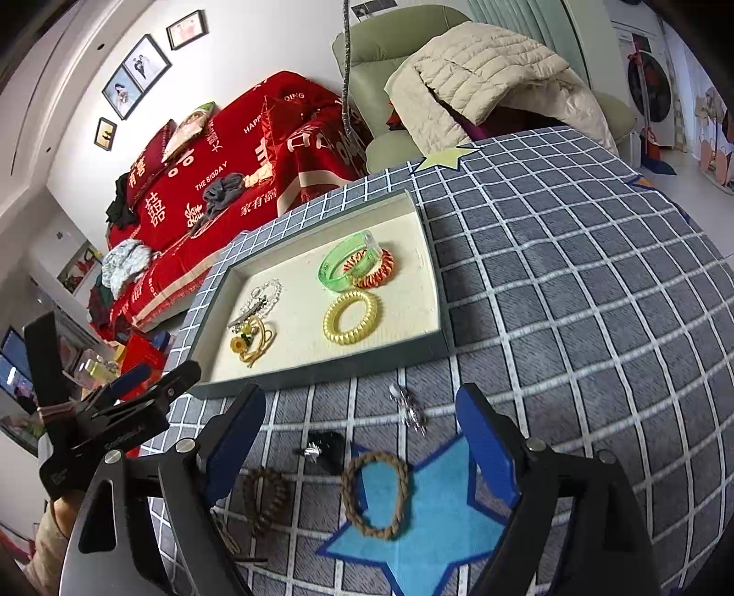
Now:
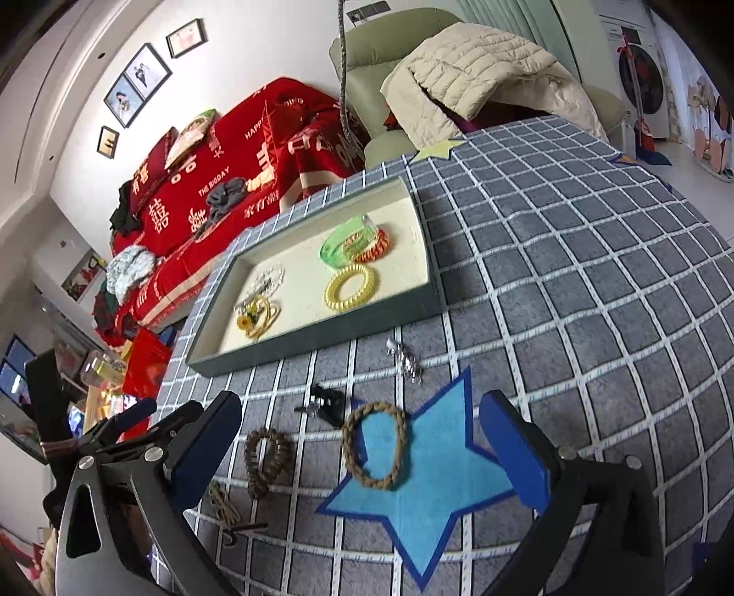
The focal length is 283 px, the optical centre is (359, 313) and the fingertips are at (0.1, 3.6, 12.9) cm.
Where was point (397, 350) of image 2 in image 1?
[401, 395]
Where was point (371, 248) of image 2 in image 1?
[374, 272]
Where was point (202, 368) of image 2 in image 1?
[194, 391]
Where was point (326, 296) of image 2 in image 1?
[325, 324]
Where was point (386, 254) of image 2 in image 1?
[391, 280]
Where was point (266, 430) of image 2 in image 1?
[263, 468]
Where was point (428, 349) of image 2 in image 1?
[433, 396]
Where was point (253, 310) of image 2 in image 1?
[247, 331]
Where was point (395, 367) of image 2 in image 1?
[398, 413]
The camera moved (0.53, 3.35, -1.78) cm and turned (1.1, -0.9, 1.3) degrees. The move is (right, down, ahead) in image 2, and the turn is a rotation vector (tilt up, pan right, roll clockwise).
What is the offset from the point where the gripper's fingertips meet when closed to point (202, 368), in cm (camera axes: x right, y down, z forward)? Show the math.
Same point in image 1: (194, 391)
Lens distortion: too large to triangulate
Depth ≈ 29.0 cm
Right of the camera ≈ -18.4 cm
Down from the camera ≈ 6.5 cm
Offset = (right, down, depth) − fingertips = (-18.4, 6.5, 29.0) − (0.1, 3.6, 12.9) = (-18.5, 2.9, 16.1) cm
Between the fingers? no
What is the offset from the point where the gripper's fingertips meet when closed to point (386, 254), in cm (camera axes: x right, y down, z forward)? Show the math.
Same point in image 1: (391, 280)
Lens distortion: small
Corrected for the turn = (391, 280) rotated by (-1.1, 0.9, -1.3) degrees = (395, 285)
Shift in y = 285 − 254 = 31 px
Pixels from centre = 285 − 313 = -28 px
Depth = (focal length × move down − pixels from centre × move ahead) ÷ shift = (283 × 3.35 − (-28) × (-1.78)) ÷ 31 = (948.05 − 49.84) ÷ 31 = 898.21 ÷ 31 = 29.0 cm
Right of the camera = (x − centre x) × depth ÷ focal length = (386 − 359) × 29.0 ÷ 283 = 2.8 cm
Down from the camera = (y − centre y) × depth ÷ focal length = (254 − 313) × 29.0 ÷ 283 = -6.0 cm
Offset = (right, down, depth) − fingertips = (2.8, -6.0, 29.0) − (0.1, 3.6, 12.9) = (2.7, -9.6, 16.1) cm
Between the fingers? no
